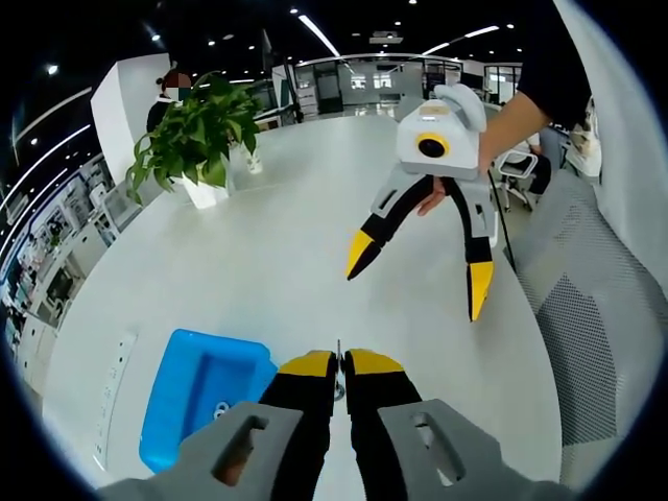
**Question:** Is the camera more than 0.2 metres away from the surface at (221, 237)?
(A) No
(B) Yes
**Answer:** (B)

**Question:** Is the camera more than 0.8 metres away from the surface at (339, 211)?
(A) Yes
(B) No
**Answer:** (B)

**Question:** Is the camera more than 1 metre away from the surface at (181, 225)?
(A) Yes
(B) No
**Answer:** (B)

**Question:** Is the camera more than 0.4 metres away from the surface at (456, 363)?
(A) No
(B) Yes
**Answer:** (A)

**Question:** Is the camera more than 1.2 metres away from the surface at (524, 201)?
(A) Yes
(B) No
**Answer:** (A)

